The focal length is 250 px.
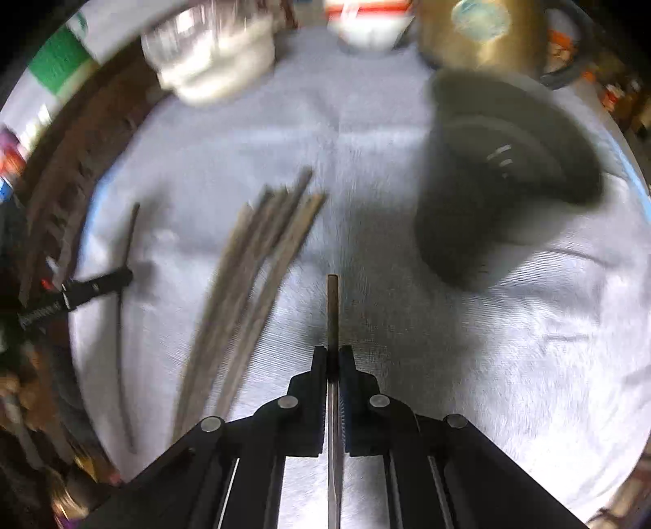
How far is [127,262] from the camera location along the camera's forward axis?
0.201 m

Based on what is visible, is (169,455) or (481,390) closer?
(169,455)

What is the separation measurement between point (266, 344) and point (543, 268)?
7.35 inches

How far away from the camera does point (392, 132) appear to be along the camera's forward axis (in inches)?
6.67

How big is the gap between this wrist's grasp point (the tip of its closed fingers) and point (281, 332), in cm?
3.5

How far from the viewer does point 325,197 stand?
164 mm

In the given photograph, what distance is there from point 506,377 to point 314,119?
0.249m

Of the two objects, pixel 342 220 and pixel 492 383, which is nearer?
pixel 492 383

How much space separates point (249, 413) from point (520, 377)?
0.549 ft

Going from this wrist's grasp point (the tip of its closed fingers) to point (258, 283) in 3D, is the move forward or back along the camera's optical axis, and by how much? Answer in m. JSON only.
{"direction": "forward", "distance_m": 0.027}

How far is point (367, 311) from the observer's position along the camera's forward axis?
13.8cm

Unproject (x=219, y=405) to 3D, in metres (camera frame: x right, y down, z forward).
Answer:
(-0.073, 0.079, 0.143)

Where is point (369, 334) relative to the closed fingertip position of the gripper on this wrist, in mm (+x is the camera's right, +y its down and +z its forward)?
(21, -10, 5)

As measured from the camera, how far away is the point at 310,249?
154mm

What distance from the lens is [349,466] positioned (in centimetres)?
11.8

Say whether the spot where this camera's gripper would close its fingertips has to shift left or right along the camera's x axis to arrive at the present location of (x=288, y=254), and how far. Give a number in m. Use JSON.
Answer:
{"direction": "left", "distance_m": 0.027}

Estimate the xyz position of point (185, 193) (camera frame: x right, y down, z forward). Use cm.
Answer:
(-14.0, -9.1, 20.3)

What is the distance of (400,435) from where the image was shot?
0.061 meters

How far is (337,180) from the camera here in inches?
6.54

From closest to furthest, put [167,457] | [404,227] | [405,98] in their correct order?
[167,457] → [404,227] → [405,98]

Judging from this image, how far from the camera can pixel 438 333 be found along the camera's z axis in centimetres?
12.6

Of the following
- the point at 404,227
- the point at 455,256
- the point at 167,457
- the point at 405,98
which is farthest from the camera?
the point at 405,98

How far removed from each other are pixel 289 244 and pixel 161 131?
0.344 m

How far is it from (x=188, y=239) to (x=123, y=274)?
0.213ft

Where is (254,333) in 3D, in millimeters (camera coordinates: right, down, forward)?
(-47, 29, 149)

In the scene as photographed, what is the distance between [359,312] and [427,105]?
7.83 inches

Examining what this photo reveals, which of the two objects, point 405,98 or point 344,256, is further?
point 405,98
